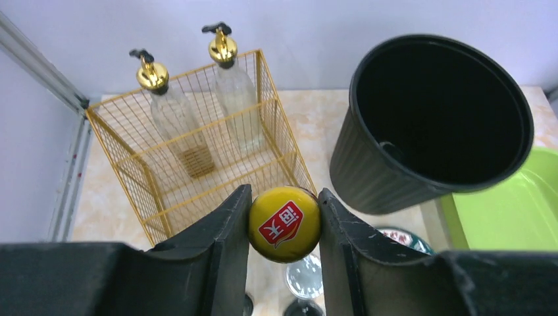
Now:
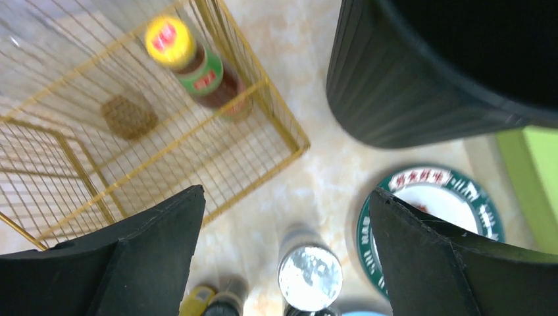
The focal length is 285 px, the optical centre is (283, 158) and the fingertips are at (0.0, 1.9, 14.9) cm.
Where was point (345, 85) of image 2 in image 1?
[342, 163]
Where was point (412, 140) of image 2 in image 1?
[384, 206]
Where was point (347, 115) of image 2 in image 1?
[341, 185]
